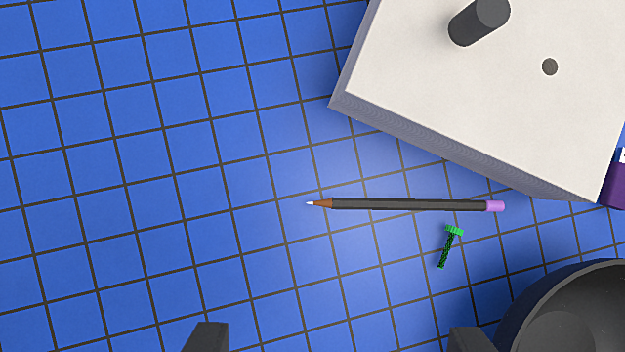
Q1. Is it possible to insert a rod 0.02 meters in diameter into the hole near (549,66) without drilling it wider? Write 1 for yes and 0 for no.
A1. 0

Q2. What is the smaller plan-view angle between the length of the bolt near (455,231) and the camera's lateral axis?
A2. 68°.

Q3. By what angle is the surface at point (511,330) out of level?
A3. 81°.

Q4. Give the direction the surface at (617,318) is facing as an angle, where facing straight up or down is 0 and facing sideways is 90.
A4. 36°.

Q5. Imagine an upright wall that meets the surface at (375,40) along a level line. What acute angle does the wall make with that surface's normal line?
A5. 0°.

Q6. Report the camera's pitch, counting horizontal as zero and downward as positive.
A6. 81°.

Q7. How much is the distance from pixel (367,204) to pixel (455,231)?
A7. 0.06 meters.

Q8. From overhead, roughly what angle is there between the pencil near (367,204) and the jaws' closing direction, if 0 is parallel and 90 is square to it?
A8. 0°.

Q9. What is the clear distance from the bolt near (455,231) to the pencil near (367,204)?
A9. 0.01 meters.

